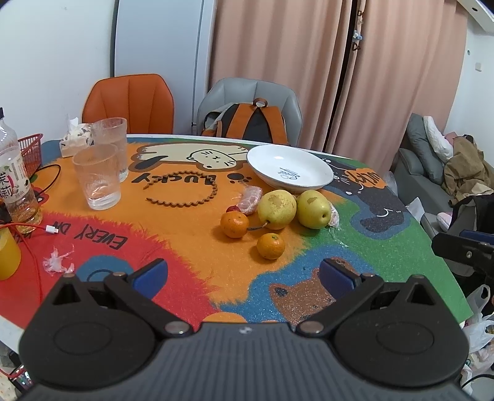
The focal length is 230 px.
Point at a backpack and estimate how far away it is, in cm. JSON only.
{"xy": [247, 121], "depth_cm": 91.4}
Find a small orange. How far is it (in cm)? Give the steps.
Location: (270, 245)
Edge pixels: (262, 235), (279, 256)
Apparent size = √((279 − 262)² + (256 − 235)²) = 27 px
True size ≈ 3.9 cm
Depth = focal length × true size / apparent size = 230 × 3.9 / 27 = 33.2 cm
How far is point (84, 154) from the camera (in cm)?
34.2
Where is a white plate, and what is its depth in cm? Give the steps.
Location: (290, 169)
Edge pixels: (246, 157), (332, 180)
Apparent size = √((332 − 246)² + (180 − 157)²) = 89 px
True size ≈ 20.0 cm
Depth = focal length × true size / apparent size = 230 × 20.0 / 89 = 51.7 cm
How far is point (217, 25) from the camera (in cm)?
123.3
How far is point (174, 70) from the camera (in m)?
1.037
